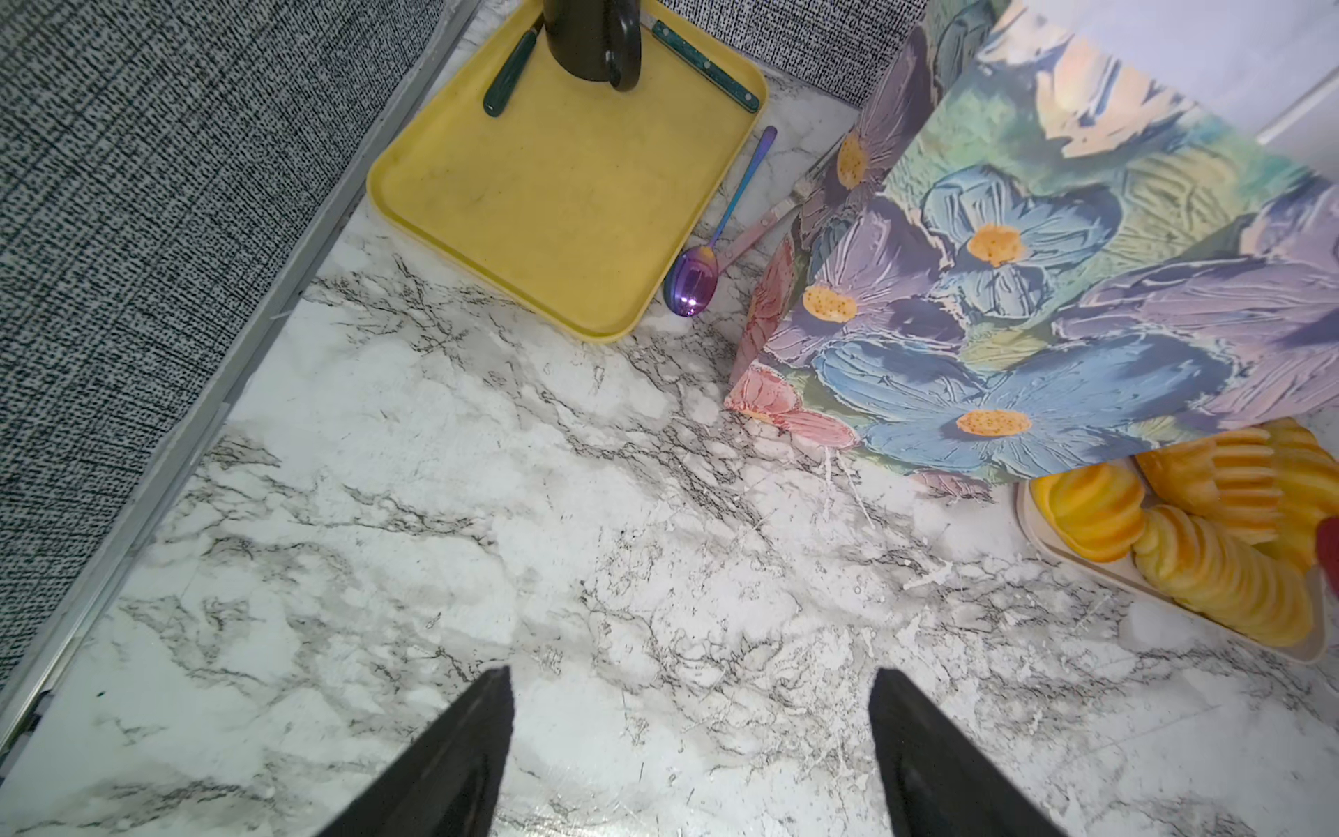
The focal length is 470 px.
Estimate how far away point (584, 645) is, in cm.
30.5
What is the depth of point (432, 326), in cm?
33.4
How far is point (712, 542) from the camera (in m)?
0.34
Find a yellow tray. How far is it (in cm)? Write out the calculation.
Pixel: (560, 196)
Endpoints: (448, 83), (691, 232)
Apparent size = √((691 − 448)² + (232 − 83)²) = 285 px
Physical size ≈ 21.9 cm
Depth = focal length × physical size / apparent size = 470 × 21.9 / 285 = 36.1 cm
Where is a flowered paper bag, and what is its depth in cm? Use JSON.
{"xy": [1048, 291], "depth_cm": 17.8}
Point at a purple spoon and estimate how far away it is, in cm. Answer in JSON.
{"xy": [690, 280], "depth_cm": 36.6}
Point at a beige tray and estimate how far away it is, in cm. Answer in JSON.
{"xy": [1118, 573], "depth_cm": 39.0}
